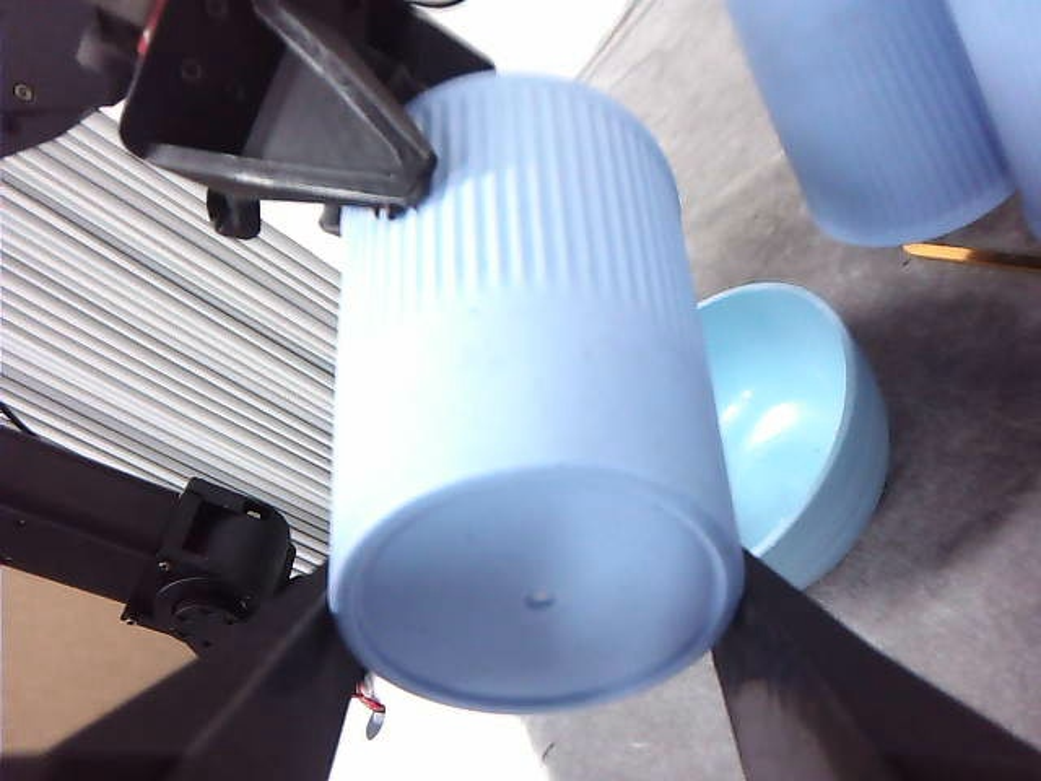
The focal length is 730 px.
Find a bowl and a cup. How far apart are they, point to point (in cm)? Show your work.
Bowl: at (797, 422), depth ≈ 27.7 cm
Cup: at (521, 376), depth ≈ 8.7 cm
Difference in the image plane ≈ 10.2 cm
Depth difference = 27.7 − 8.7 = 19.0 cm
Straight-line distance = √(difference in the image plane² + depth difference²) = √(10.2² + 19.0²) = 21.6 cm
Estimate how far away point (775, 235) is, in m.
0.37
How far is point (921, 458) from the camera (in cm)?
24.4
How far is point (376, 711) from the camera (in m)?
0.43
